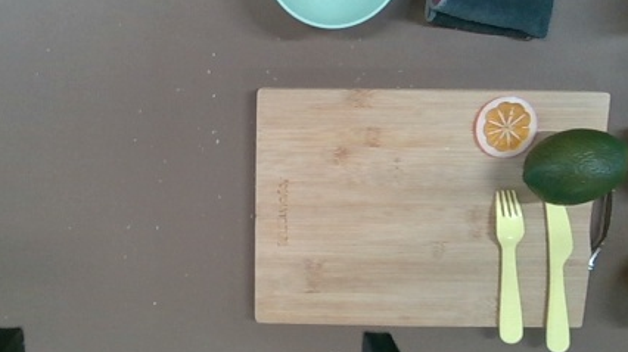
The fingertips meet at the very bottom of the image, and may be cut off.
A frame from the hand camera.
The gap from the gripper tips to the wooden cutting board at (381, 209) is around 417 millimeters.
